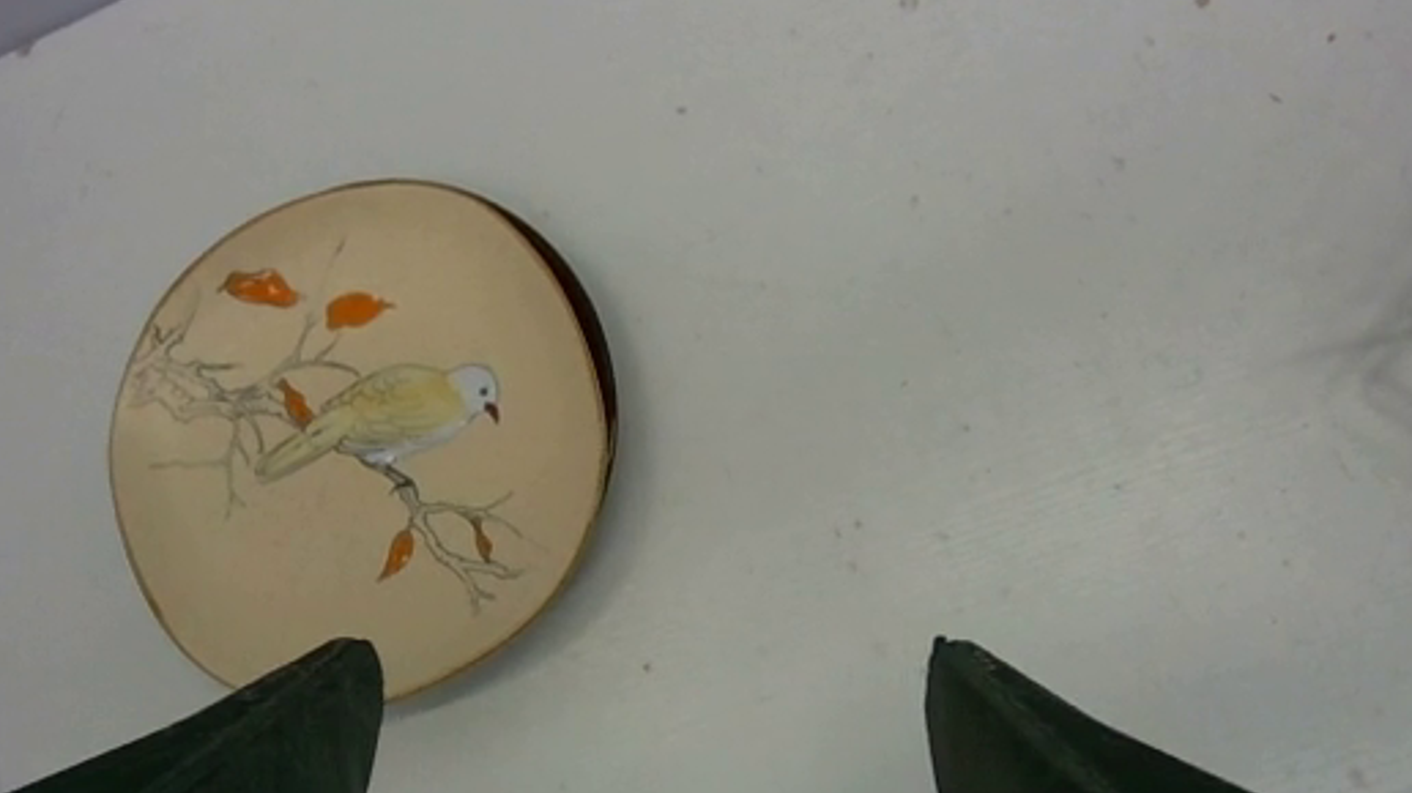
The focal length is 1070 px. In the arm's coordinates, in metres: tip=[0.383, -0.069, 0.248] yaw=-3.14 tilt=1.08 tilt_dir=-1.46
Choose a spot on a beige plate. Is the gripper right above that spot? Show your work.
Beige plate: pixel (365, 419)
Where the gripper would land: (809, 709)
Offset right in the picture ≈ -0.167 m
Offset up in the picture ≈ 0.112 m
Picture right, in the arm's axes = (cos(yaw), sin(yaw)) = (cos(-3.14), sin(-3.14)) = (-1.000, -0.002)
Picture up, in the arm's axes = (-sin(yaw), cos(yaw)) = (0.002, -1.000)
Move = offset right × picture right + offset up × picture up = -0.167 × (-1.000, -0.002) + 0.112 × (0.002, -1.000) = (0.167, -0.112) m
New position = tip + move = (0.383, -0.069) + (0.167, -0.112) = (0.550, -0.181) m
Distance to move = √(0.167² + (-0.112)²) = 0.201 m
Lined up (within 0.02 m)? 0.201 ≥ 0.02, so no
